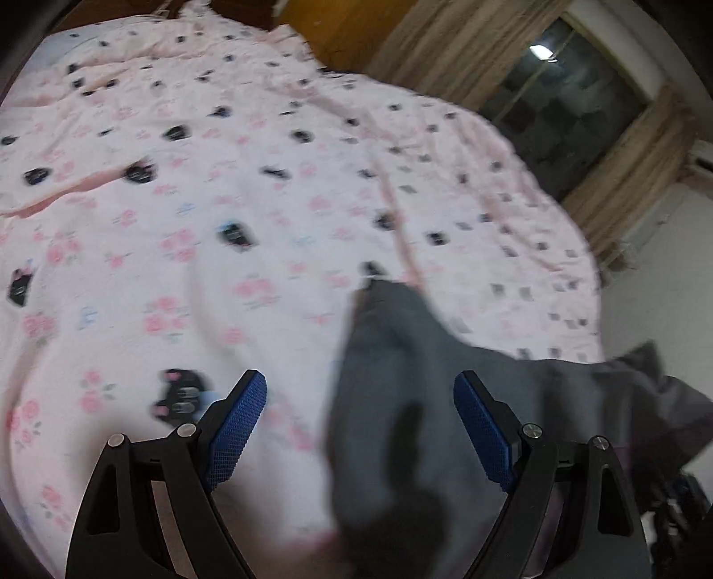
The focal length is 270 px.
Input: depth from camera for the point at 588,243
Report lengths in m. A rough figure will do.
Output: 1.48 m.
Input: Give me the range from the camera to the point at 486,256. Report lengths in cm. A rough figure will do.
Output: 43 cm.
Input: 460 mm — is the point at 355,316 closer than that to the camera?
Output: Yes.
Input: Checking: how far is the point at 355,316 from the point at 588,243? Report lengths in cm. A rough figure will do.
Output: 221 cm.
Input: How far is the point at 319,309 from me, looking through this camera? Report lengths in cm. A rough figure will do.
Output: 18 cm.
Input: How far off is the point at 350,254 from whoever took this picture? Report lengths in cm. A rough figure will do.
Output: 24 cm.
